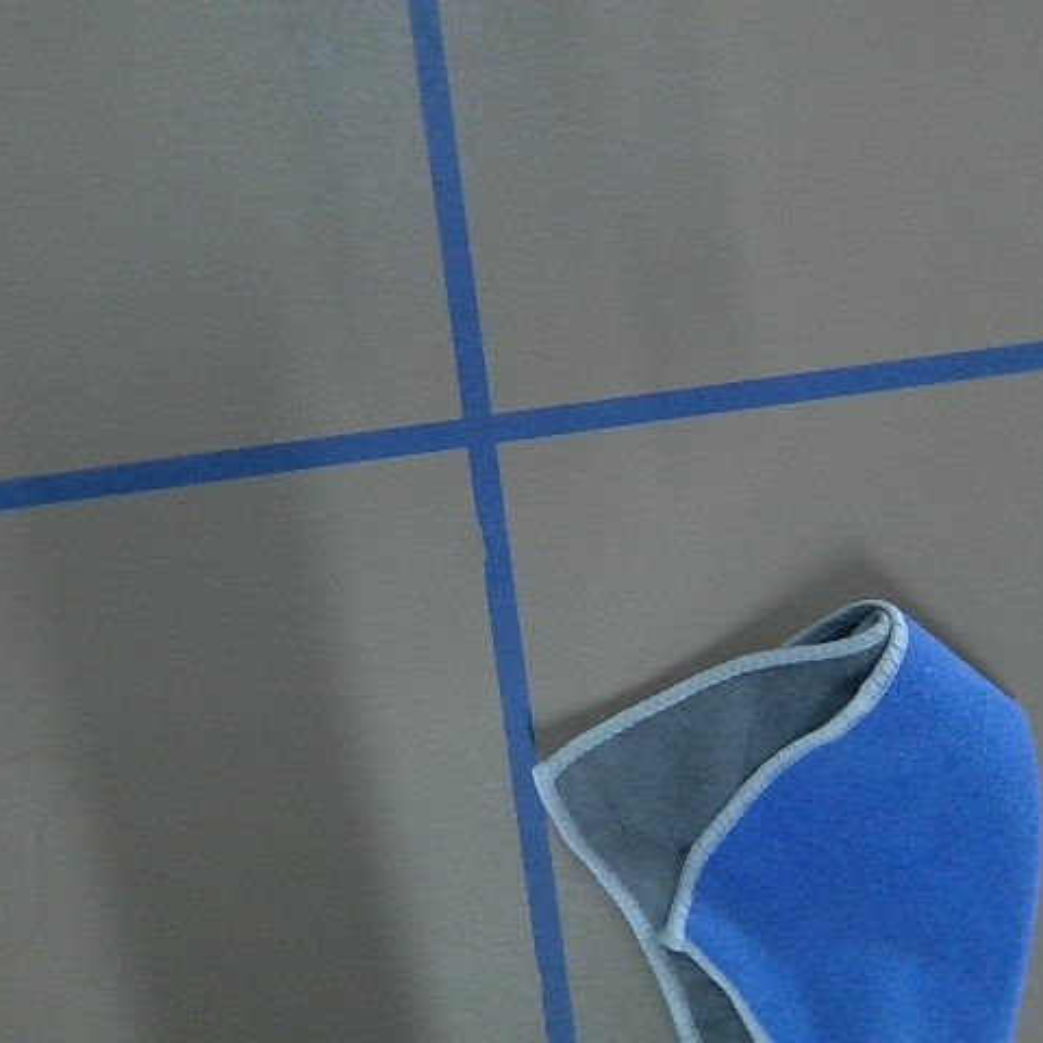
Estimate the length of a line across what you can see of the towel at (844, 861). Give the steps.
Actual span ≈ 15.2 cm
Edges: (649, 959), (1036, 766)
Span in pixels = √((1036 − 649)² + (959 − 766)²) = 432 px
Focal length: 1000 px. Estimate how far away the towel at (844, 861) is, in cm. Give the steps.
Depth = focal length × actual span ÷ span in pixels = 1000 × 15.2 ÷ 432 = 35.2 cm
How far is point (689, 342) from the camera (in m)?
0.353
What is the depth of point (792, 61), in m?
0.351
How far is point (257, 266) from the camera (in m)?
0.344
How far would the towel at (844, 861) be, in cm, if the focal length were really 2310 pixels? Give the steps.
Depth = focal length × actual span ÷ span in pixels = 2310 × 15.2 ÷ 432 = 81.3 cm
